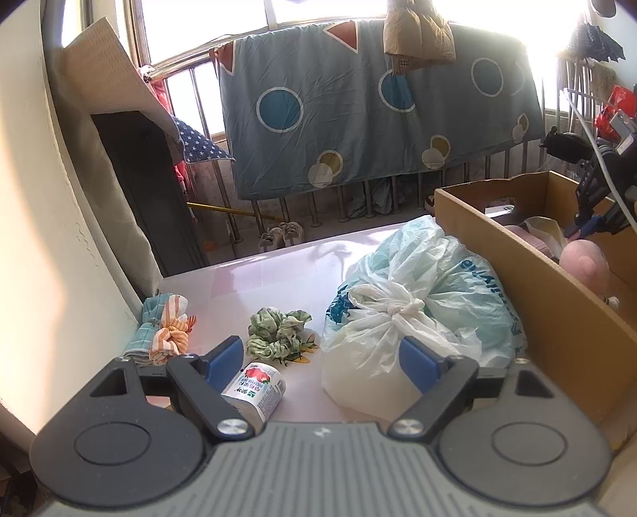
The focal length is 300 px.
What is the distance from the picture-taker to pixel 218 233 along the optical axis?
161.5cm

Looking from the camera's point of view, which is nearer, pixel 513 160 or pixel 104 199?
pixel 104 199

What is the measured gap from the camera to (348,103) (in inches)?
50.40

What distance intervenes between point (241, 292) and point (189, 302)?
0.107 metres

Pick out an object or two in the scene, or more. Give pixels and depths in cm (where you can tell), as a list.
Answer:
- small can [256,391]: 27.6 cm
- tied plastic bag [398,314]: 27.0 cm
- green scrunchie [278,334]: 37.8 cm
- rolled striped cloths [165,326]: 40.9 cm
- bench [258,274]: 54.2 cm
- pink plush toy [585,266]

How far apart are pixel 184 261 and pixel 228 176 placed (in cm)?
84.2

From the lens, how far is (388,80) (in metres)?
1.219

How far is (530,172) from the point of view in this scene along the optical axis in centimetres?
153.1

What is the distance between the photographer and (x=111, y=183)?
417 millimetres

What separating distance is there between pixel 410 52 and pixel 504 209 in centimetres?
64.6

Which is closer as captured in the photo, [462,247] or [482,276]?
[482,276]

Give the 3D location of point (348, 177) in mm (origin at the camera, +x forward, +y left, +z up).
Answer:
(1491, -140, 472)

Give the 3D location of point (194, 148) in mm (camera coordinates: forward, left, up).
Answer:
(797, 385, 366)

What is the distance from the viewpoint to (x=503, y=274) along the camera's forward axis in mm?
301

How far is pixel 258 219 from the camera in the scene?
1.646 m

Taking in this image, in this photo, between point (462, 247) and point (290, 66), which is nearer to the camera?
point (462, 247)

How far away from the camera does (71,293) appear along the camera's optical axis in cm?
30.4

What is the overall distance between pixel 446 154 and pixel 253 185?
1.045m
